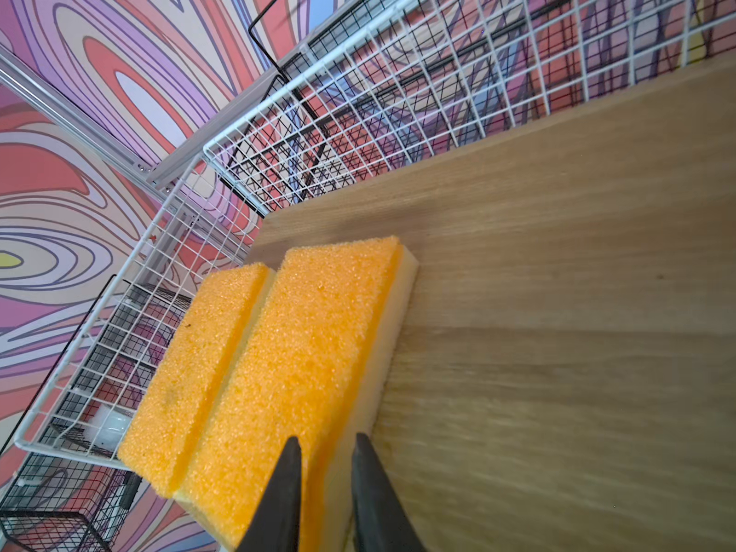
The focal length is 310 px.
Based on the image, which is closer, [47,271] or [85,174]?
[47,271]

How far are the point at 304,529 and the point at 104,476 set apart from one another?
0.663m

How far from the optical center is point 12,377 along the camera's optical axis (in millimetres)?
404

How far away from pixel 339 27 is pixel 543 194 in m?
0.261

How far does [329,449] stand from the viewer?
0.098 m

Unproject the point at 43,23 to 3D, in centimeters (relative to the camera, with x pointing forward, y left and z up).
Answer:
(37.0, 45.6, 33.6)

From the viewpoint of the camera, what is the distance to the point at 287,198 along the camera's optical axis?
24.9 cm

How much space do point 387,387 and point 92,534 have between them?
24.40 inches

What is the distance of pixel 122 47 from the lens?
384mm

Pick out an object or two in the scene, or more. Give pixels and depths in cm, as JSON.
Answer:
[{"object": "orange sponge", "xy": [294, 344], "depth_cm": 12.8}]

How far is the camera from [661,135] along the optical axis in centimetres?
11.9

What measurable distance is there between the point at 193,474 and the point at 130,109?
58.3cm

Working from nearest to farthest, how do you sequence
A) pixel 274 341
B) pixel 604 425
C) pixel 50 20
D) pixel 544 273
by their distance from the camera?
pixel 604 425
pixel 544 273
pixel 274 341
pixel 50 20

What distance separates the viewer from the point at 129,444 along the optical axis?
155 millimetres

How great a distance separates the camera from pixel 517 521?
0.084 metres

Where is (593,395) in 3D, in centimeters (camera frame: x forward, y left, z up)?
(9.0, -5.7, -2.9)

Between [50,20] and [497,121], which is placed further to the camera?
[50,20]

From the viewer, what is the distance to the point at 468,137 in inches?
6.72
